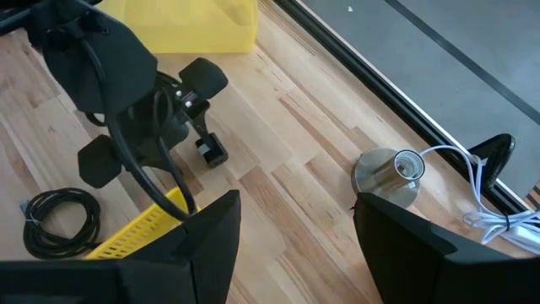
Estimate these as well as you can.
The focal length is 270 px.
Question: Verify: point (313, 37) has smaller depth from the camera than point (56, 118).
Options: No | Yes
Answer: No

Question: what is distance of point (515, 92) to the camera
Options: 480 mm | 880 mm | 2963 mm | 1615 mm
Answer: 1615 mm

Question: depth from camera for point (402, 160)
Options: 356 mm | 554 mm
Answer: 356 mm

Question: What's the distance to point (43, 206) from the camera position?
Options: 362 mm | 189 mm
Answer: 362 mm

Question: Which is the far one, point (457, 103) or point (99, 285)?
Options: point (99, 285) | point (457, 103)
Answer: point (457, 103)

